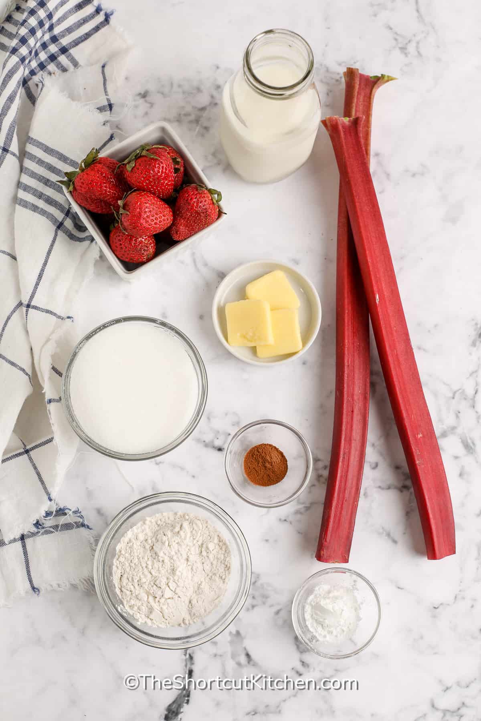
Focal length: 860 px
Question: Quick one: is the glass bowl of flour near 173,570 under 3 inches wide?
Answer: no

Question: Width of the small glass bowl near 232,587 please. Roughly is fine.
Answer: about 5 inches

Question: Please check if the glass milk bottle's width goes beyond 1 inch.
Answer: yes

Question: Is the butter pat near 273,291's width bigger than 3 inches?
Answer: no

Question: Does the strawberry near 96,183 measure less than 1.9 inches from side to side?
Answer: yes

